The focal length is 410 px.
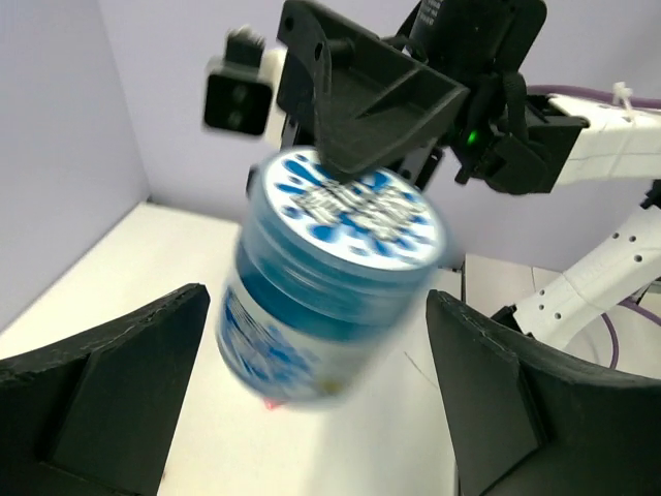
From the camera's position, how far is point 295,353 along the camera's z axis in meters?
0.127

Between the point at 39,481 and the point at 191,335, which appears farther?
the point at 191,335

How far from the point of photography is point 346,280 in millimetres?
106

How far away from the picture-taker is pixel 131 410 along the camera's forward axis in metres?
0.097

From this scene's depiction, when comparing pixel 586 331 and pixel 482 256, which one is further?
pixel 482 256

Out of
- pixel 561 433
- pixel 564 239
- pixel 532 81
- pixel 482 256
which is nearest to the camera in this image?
pixel 561 433

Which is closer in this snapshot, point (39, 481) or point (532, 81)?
point (39, 481)

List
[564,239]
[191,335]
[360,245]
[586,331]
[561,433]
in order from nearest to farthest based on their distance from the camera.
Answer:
[561,433] → [360,245] → [191,335] → [586,331] → [564,239]

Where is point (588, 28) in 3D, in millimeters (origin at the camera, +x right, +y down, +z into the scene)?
(346, -300, 538)

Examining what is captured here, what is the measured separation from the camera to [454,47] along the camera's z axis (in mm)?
237

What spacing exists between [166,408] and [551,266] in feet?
2.723

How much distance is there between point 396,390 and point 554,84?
1.660ft

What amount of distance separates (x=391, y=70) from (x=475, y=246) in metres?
0.676

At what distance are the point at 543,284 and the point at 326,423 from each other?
0.496 metres

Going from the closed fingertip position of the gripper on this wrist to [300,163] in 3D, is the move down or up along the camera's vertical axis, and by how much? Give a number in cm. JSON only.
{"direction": "up", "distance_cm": 4.5}

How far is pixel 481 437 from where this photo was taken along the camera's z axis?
0.094m

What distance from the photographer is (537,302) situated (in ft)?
1.608

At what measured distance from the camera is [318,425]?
54.9 cm

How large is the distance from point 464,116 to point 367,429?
432 millimetres

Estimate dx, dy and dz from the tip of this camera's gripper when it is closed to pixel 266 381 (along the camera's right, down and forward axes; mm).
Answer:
(-16, 29, -7)

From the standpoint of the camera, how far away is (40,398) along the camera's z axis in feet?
0.220

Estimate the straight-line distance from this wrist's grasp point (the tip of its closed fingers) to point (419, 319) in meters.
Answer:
0.581

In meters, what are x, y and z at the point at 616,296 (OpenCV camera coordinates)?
(0.309, 0.048, 0.435)

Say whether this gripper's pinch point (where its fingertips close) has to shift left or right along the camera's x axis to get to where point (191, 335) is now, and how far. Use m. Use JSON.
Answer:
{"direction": "left", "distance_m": 0.041}

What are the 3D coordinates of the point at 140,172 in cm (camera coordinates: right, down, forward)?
(-41.3, -17.4, 87.9)

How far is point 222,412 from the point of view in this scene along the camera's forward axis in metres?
0.552

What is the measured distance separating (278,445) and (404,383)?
0.667ft
